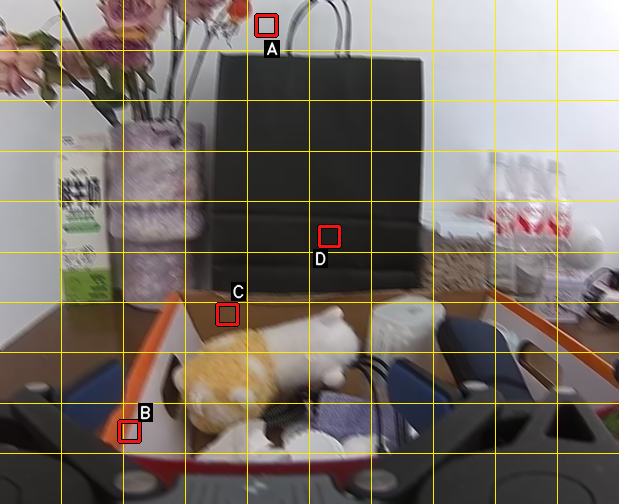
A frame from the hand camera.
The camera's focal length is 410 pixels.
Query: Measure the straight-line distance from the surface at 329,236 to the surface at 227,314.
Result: Approximately 0.173 m
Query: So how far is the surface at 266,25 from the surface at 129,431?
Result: Approximately 0.559 m
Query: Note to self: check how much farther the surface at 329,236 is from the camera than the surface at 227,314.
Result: Approximately 0.117 m
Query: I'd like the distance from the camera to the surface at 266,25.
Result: Approximately 0.538 m
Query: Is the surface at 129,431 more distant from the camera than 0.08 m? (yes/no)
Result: Yes
